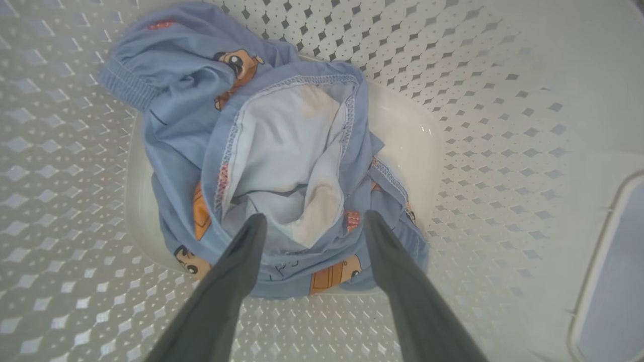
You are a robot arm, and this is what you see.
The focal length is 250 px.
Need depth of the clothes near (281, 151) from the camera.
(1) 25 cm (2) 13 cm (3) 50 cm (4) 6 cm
2

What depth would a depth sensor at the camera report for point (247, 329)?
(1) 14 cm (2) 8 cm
1

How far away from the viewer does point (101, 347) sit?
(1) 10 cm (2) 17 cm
1

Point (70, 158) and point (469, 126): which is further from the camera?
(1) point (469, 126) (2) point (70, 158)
1

